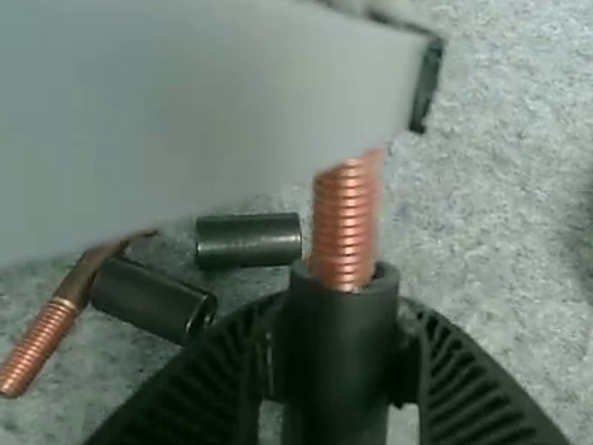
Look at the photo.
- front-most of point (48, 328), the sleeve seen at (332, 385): the sleeve seen at (332, 385)
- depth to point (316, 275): 4.5 in
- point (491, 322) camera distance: 8.7 in
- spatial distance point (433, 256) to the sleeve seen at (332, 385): 5.1 in
